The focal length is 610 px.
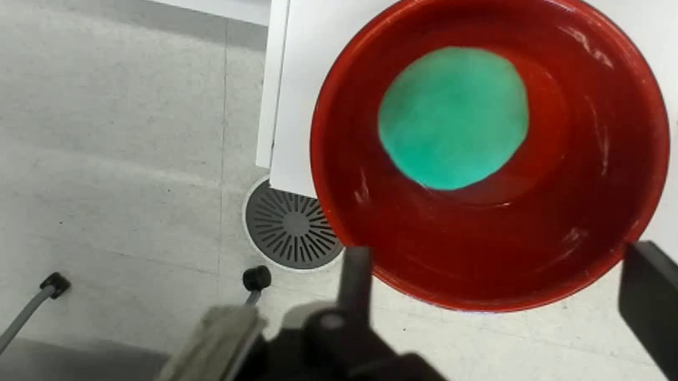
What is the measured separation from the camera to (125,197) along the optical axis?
1418 mm

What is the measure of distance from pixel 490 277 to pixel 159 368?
145.2 centimetres

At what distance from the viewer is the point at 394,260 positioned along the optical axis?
315 mm

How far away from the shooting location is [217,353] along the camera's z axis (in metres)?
0.11

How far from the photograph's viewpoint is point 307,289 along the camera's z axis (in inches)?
54.55

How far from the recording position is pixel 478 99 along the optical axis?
32.2cm

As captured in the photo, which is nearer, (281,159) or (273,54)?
(273,54)

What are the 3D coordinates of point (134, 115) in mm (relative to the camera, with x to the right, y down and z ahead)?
(-424, -156, 1336)

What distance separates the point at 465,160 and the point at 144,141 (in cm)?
112.7

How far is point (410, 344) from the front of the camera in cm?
137.2

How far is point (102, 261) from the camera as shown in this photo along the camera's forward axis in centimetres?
150.3

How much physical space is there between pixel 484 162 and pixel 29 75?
1.27 metres

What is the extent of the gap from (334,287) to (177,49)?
0.59 metres

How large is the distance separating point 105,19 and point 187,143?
283mm

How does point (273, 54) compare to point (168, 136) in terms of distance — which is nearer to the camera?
point (273, 54)

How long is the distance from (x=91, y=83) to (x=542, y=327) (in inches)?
42.55

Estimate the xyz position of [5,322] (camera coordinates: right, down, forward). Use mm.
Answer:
(-853, 344, 1654)

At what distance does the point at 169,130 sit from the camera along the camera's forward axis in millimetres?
1328

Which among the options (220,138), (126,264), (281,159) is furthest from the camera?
(126,264)

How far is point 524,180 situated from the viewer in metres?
0.33

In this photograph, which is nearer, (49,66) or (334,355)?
(334,355)

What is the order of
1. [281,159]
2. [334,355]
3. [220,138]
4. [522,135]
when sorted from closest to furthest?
[334,355]
[522,135]
[281,159]
[220,138]

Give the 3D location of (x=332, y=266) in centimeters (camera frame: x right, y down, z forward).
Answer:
(-1.2, 16.8, 134.6)
